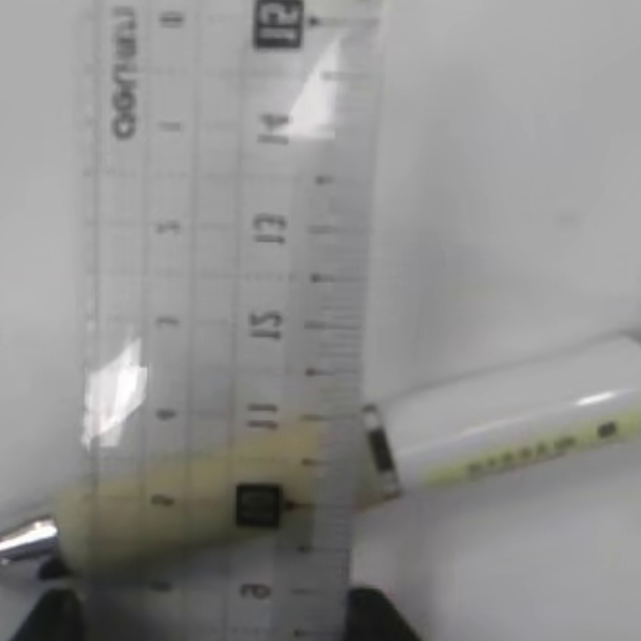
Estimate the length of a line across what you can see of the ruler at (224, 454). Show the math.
Real size: about 2.9 cm
Edges: (90, 453), (361, 456)
Size in the image = sqrt((361 - 90)^2 + (456 - 453)^2) = 271 px
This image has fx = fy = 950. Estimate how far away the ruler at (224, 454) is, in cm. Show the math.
Distance = focal length * real size / size in the image = 950 * 2.9 / 271 = 10.2 cm
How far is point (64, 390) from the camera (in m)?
0.115
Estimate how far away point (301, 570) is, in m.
0.101
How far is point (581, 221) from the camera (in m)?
0.109
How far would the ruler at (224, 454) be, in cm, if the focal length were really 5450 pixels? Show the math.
Distance = focal length * real size / size in the image = 5450 * 2.9 / 271 = 58.3 cm
